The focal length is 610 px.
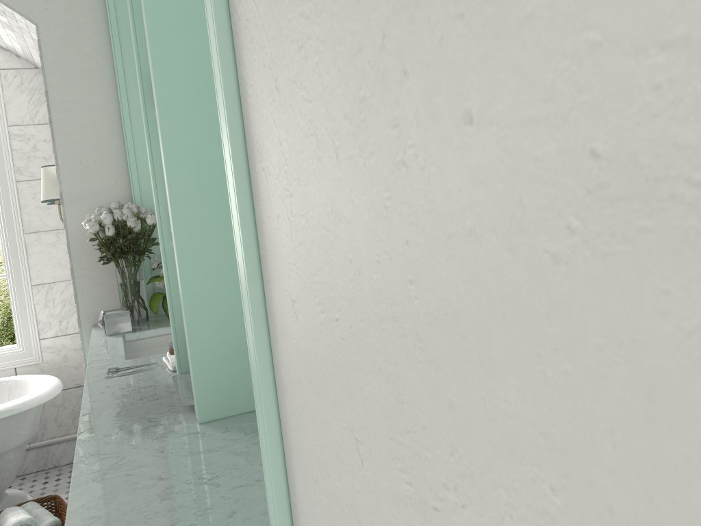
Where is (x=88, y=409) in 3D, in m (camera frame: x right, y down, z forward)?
(-0.76, 0.50, 1.77)

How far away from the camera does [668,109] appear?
0.64 ft

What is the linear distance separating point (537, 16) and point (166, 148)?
4.47 ft

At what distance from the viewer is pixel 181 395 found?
1.71 m

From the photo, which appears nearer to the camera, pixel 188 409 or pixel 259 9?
pixel 259 9

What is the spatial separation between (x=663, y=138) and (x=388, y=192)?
210mm

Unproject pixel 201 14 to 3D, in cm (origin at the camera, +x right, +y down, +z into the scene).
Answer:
(-37, -56, 152)

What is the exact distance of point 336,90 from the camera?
45 centimetres

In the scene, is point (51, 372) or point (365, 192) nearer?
point (365, 192)

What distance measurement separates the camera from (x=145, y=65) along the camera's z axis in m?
1.89

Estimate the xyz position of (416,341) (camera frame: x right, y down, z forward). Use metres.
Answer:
(0.04, 0.07, 0.38)

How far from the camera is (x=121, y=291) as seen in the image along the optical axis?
3087mm

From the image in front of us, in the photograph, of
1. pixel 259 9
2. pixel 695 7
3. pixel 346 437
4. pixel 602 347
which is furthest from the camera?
pixel 259 9

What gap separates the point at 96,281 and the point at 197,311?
202cm

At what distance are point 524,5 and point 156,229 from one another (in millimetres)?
3296

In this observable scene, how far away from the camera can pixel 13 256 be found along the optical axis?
420 cm

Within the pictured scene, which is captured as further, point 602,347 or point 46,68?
point 46,68

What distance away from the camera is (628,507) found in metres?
0.23

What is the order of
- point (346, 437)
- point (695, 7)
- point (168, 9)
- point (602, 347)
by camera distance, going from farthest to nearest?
point (168, 9)
point (346, 437)
point (602, 347)
point (695, 7)

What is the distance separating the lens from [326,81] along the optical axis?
47cm

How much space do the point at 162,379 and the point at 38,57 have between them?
112 inches

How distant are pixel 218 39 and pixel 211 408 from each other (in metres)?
1.08

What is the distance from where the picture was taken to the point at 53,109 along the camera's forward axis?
126 inches
